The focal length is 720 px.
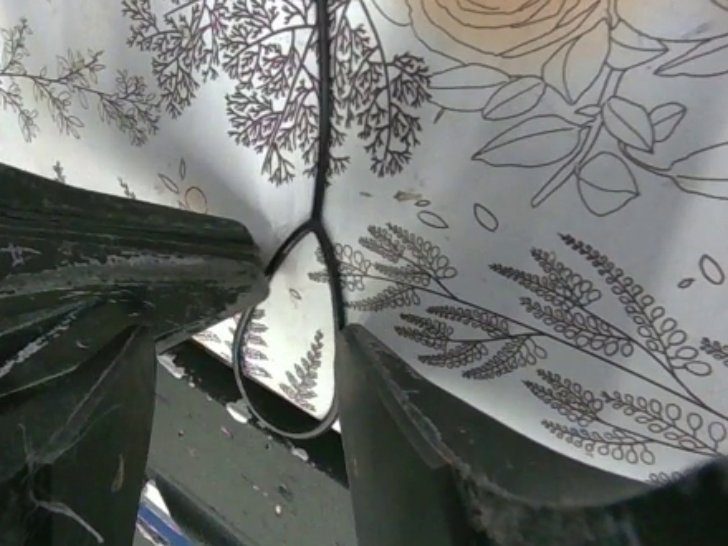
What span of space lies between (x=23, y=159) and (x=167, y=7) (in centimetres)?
8.1

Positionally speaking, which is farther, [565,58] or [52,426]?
[565,58]

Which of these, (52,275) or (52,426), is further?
(52,275)

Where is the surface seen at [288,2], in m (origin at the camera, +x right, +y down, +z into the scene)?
(-0.015, -0.052, 0.135)

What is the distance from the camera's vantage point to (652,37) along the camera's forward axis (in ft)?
0.349

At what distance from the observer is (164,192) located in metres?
0.172

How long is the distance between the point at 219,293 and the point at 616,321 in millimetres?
73

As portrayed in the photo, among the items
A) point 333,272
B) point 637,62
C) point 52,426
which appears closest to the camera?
point 52,426

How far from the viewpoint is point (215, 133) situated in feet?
0.514

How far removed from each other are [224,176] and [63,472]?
0.310 feet

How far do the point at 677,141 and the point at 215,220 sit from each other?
0.085 m

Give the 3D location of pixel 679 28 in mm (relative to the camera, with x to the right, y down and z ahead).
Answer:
(42, -33, 104)

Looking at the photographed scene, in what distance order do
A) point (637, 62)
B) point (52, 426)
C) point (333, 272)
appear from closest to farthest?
point (52, 426), point (637, 62), point (333, 272)

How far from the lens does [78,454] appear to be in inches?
3.23

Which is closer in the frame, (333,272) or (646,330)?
(646,330)

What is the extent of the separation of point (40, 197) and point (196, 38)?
0.050 metres

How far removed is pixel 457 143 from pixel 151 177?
3.26 inches

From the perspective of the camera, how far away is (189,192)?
0.167 m

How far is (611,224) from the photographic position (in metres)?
0.118

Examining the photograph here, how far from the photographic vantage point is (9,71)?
0.192 m

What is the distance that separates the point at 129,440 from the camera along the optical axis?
0.114m

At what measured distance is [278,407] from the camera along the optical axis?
0.570 ft

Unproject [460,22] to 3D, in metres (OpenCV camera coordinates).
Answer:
(0.015, -0.041, 0.120)
